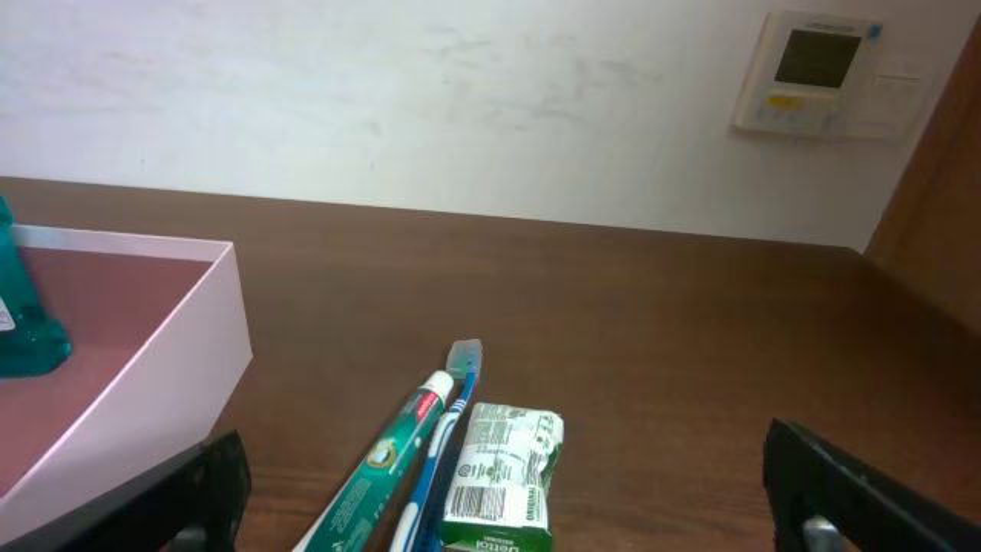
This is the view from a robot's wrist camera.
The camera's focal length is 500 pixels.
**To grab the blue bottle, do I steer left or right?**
left

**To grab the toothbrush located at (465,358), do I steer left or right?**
left

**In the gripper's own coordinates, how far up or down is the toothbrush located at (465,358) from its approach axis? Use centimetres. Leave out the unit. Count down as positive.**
13.4

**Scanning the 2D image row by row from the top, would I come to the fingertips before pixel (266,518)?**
yes

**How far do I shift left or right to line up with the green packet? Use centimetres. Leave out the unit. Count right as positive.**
0.4

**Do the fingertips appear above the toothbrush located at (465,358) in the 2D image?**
no

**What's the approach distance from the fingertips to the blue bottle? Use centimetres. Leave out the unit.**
18.8

